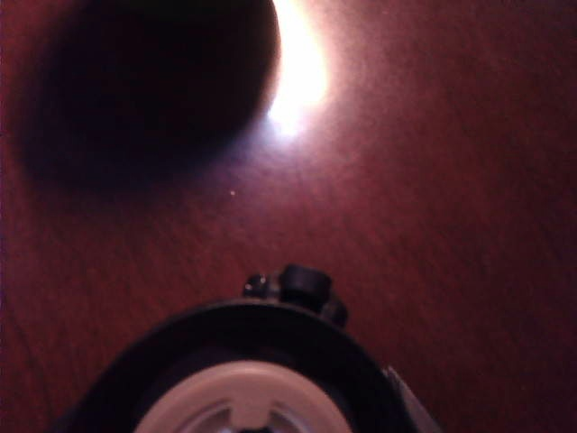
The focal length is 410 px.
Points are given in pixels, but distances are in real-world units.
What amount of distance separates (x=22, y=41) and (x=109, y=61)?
0.032 m

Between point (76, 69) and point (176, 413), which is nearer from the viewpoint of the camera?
point (176, 413)

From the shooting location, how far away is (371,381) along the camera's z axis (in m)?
0.077

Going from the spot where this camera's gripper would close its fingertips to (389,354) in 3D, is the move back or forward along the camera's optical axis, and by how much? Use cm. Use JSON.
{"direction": "forward", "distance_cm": 2.1}

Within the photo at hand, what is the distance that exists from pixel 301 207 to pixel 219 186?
0.088 feet

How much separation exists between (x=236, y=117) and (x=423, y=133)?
0.066 meters

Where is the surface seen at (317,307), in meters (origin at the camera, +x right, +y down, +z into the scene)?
(0.005, 0.019, 0.086)

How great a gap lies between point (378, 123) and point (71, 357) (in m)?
0.118

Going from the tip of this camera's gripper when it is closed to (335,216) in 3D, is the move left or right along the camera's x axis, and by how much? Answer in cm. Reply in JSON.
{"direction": "right", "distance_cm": 2.2}

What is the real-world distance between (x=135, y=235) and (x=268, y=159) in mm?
48

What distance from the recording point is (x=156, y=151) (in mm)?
133

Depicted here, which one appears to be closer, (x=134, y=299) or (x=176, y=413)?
(x=176, y=413)

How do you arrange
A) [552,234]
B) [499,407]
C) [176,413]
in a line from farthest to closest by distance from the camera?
[552,234], [499,407], [176,413]

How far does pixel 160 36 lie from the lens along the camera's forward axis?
0.490ft

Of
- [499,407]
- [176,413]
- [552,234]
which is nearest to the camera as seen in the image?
[176,413]

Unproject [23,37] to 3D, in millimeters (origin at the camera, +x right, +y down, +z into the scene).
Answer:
(-95, -62, 144)

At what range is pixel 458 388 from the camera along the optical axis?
0.378ft

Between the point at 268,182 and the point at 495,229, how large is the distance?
76 mm

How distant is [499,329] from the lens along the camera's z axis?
12.2 centimetres

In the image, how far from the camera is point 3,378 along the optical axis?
0.345 ft

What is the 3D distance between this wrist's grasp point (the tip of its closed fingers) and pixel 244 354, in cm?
2.2

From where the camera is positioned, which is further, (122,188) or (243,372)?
(122,188)

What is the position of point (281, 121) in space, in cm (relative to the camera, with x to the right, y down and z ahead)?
(-0.4, -3.2, 14.1)

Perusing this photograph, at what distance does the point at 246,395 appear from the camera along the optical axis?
0.230 feet

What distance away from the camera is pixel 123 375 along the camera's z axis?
7.5 cm

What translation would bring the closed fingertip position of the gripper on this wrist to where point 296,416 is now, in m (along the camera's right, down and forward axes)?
(0.009, -0.003, -0.025)

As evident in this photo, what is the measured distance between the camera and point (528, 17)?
0.562 ft
